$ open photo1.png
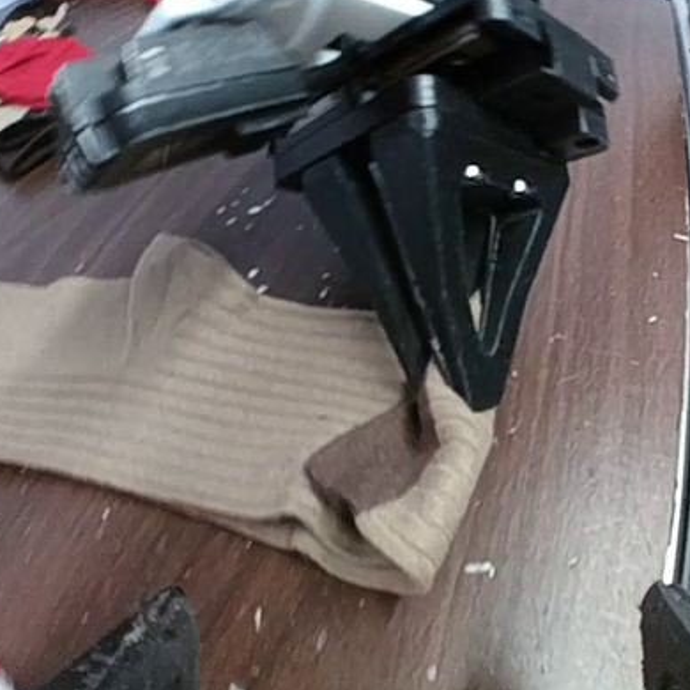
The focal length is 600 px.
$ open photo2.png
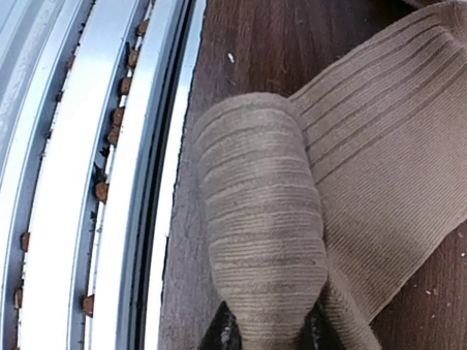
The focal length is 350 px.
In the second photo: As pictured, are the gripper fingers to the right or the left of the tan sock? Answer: Left
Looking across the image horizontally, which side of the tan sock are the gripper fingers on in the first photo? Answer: Right
